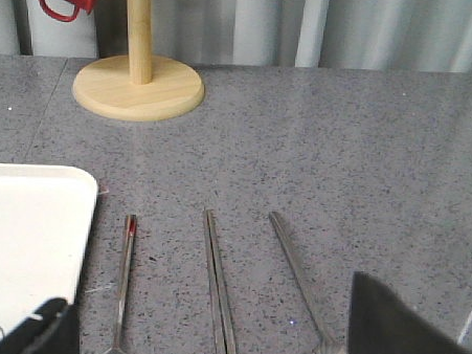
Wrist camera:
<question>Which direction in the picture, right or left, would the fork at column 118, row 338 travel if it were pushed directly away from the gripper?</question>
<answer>left</answer>
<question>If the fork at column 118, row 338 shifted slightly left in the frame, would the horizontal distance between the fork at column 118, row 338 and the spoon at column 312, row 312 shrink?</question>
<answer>no</answer>
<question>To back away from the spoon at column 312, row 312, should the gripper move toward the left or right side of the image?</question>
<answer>left</answer>
